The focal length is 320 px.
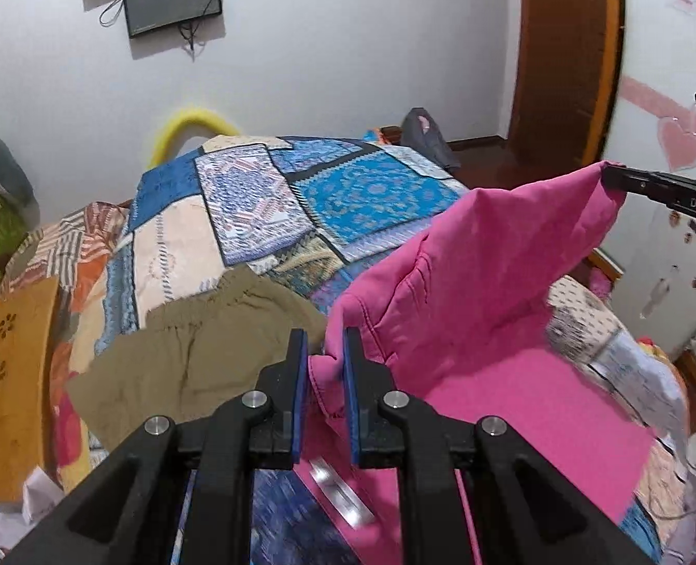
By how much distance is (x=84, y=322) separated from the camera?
42.7 centimetres

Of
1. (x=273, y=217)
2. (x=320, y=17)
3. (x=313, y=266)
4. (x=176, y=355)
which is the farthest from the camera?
(x=320, y=17)

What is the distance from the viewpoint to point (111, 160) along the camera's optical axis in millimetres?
1062

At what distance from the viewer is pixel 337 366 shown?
12.0 cm

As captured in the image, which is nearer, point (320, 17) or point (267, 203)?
point (267, 203)

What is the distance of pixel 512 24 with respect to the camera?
142.0 centimetres

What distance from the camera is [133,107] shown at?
97.5 cm

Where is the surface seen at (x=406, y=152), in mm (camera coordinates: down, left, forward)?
(-287, -134, 660)

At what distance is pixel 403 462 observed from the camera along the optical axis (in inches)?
2.58

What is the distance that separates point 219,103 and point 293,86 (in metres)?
0.359

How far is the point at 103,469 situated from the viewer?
0.045 metres

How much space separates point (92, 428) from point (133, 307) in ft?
0.718

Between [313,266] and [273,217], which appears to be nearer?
[313,266]

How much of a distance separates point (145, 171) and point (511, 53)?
241.9cm

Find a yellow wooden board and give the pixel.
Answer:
[9, 391]

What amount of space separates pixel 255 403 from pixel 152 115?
147.4 centimetres

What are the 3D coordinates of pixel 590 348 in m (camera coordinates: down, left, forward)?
(0.099, -0.342, 0.344)

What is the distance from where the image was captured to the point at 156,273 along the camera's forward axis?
0.459 meters

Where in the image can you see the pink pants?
[470,298]
